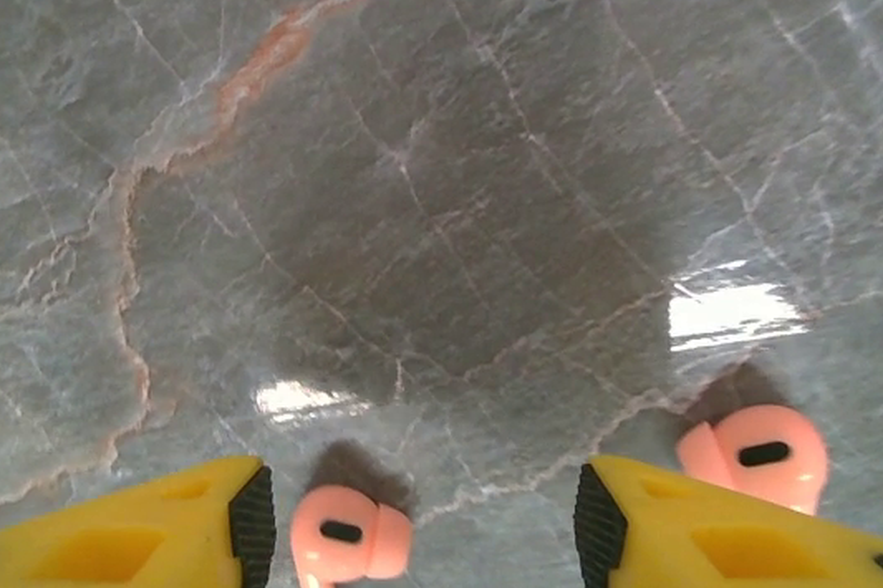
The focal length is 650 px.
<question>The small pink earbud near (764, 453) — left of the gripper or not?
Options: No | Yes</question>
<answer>No</answer>
